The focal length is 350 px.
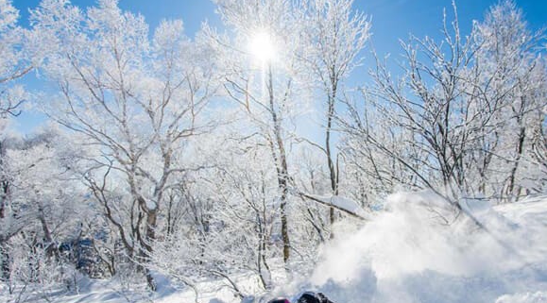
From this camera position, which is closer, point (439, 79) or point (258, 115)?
point (439, 79)

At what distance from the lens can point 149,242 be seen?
25.9ft

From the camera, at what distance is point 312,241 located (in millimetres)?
8731

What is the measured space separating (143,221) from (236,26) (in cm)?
1658

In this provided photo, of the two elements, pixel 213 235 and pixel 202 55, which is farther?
pixel 202 55

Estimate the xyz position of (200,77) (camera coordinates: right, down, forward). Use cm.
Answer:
(-253, -256, 1408)

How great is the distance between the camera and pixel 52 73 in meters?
13.4

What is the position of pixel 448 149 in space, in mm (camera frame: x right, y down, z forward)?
(2824, 12, 5384)

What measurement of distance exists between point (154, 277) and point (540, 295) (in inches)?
550

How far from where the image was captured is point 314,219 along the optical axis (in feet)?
28.2

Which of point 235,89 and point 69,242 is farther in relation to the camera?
point 69,242

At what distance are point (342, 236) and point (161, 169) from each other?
9.46 metres

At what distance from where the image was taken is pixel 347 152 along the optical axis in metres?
8.83

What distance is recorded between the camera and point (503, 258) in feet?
11.6

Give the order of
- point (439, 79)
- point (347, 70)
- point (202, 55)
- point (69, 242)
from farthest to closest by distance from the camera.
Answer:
1. point (69, 242)
2. point (202, 55)
3. point (347, 70)
4. point (439, 79)

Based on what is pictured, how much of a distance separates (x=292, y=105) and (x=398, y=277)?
20.9ft

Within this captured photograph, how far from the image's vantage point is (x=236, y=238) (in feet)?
24.2

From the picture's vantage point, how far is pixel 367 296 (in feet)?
11.6

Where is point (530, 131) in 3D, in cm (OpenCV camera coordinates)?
(1176, -80, 1507)

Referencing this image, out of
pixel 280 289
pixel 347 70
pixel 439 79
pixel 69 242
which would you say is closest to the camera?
pixel 439 79

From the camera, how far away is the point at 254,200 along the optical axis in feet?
24.9

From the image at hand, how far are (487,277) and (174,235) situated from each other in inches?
283

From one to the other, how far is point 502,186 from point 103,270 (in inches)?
1037
